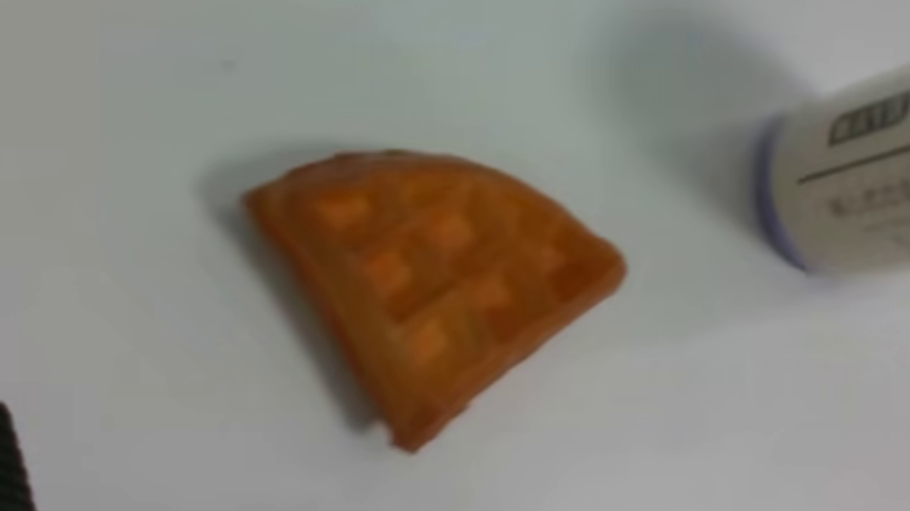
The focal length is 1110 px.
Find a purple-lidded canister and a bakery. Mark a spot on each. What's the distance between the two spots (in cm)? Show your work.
Purple-lidded canister: pixel (894, 164), depth ≈ 32.0 cm
Bakery: pixel (436, 287), depth ≈ 29.5 cm
Gap in the image plane ≈ 13.4 cm
Depth gap = 32.0 − 29.5 = 2.5 cm
Straight-line distance = √(gap in the image plane² + depth gap²) = √(13.4² + 2.5²) = 13.6 cm
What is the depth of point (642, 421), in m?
0.335
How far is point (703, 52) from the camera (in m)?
0.392
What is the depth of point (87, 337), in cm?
28.4
